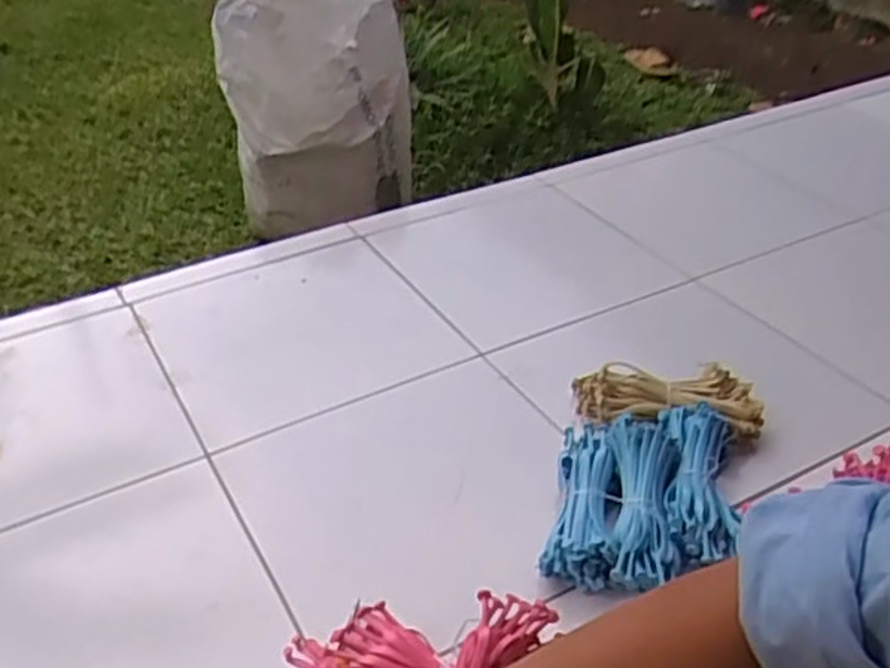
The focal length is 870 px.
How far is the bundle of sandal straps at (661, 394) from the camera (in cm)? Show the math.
Edges: (572, 383), (763, 403)
Real span: about 23.8 cm
Span in the image = sqrt((763 - 572)^2 + (403 - 383)^2) = 192 px
Depth = focal length * real span / span in the image = 870 * 23.8 / 192 = 107.8 cm
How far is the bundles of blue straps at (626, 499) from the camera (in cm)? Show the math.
Edges: (555, 520), (740, 520)
Real span: about 20.2 cm
Span in the image = 740 - 555 = 185 px
Depth = focal length * real span / span in the image = 870 * 20.2 / 185 = 95.0 cm
